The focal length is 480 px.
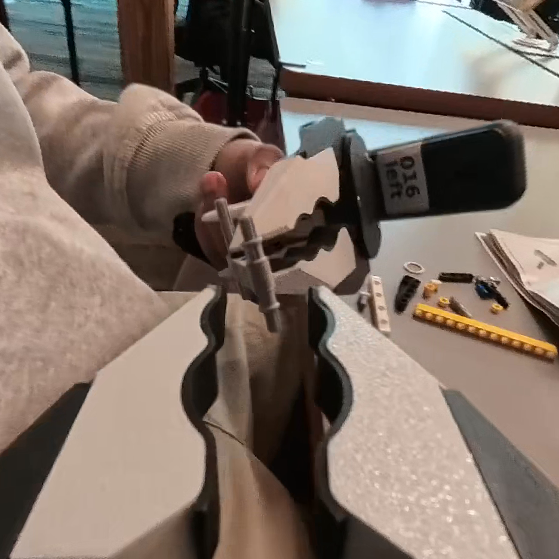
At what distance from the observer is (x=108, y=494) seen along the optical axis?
0.07 meters

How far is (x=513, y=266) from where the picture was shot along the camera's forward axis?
434 mm

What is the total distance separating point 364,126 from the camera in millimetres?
721

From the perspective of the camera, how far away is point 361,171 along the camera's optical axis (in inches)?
11.18

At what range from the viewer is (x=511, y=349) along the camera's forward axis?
0.35m

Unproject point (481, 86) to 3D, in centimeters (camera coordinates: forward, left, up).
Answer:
(88.1, -34.6, 32.4)

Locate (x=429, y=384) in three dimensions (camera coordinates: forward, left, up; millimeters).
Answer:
(93, -29, -21)

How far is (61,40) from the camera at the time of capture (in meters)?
3.63

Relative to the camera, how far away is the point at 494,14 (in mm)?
3222

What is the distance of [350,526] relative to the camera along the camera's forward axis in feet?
0.22

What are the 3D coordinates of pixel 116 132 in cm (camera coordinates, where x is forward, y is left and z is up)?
(32.4, 10.7, 9.3)

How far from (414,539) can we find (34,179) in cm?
25.3

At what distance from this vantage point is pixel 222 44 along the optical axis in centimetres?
233.7
